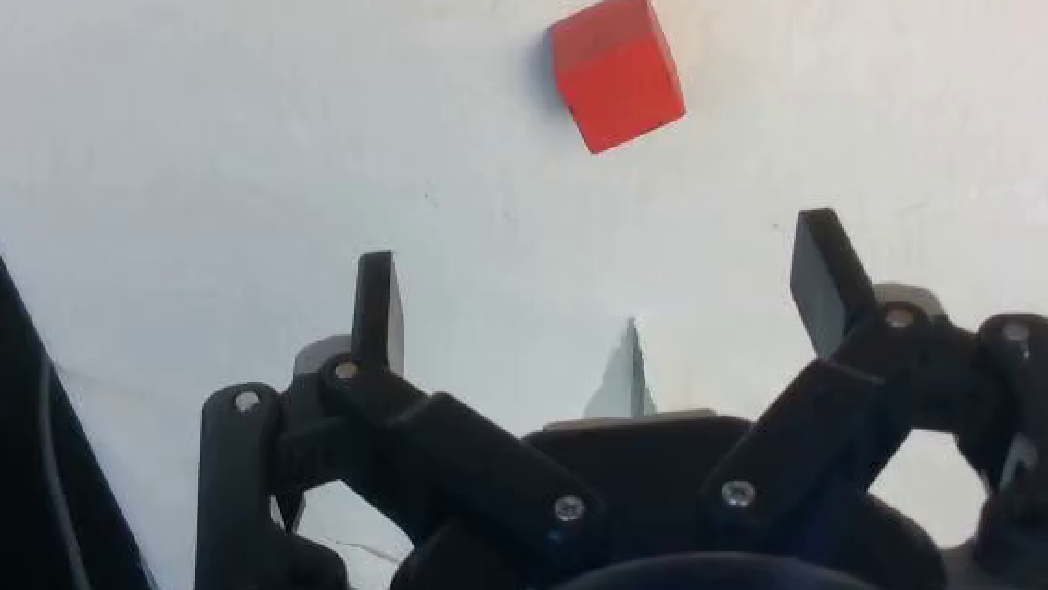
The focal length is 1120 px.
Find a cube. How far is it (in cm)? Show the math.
Pixel: (616, 69)
Edges: (587, 7), (643, 136)
Size in pixels = √((643 - 587)² + (136 - 7)²) = 141 px
True size ≈ 6.9 cm
Depth = focal length × true size / size in pixels = 1120 × 6.9 / 141 = 54.8 cm
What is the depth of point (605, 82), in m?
0.526
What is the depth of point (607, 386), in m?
0.741
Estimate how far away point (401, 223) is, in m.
0.652
